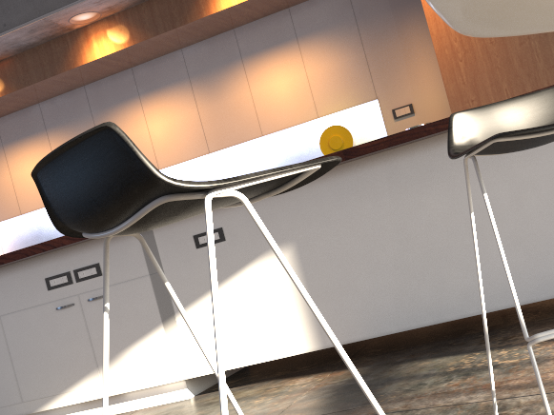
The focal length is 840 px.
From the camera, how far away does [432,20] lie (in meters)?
5.77

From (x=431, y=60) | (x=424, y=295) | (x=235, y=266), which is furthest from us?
(x=431, y=60)

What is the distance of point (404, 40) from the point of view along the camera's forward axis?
640 centimetres

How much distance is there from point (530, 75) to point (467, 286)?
7.84 feet

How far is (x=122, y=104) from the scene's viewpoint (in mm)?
7232

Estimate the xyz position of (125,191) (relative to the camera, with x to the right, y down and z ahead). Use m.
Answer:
(-0.21, -0.02, 1.19)

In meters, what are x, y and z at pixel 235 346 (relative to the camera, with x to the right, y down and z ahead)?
(-0.20, 0.68, 4.07)

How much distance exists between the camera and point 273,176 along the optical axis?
1261 millimetres

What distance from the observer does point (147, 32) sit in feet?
21.4

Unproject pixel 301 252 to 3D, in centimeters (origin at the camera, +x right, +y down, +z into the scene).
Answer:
(12, 21, 393)

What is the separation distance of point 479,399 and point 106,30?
4922mm

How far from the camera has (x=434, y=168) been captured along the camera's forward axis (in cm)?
371

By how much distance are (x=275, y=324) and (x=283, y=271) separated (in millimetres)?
256

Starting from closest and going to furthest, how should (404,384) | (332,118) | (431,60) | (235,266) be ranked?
(404,384)
(235,266)
(431,60)
(332,118)

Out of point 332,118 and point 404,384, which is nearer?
point 404,384

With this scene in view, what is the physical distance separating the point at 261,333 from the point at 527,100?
84.0 inches

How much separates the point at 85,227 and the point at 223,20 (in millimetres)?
5452

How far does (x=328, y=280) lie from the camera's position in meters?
3.89

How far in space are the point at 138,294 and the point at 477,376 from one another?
6.32 feet

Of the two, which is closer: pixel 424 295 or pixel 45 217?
pixel 424 295

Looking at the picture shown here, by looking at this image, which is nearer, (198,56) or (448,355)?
(448,355)

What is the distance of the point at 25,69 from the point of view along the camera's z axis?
22.7ft

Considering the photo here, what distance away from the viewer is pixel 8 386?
4.53 m
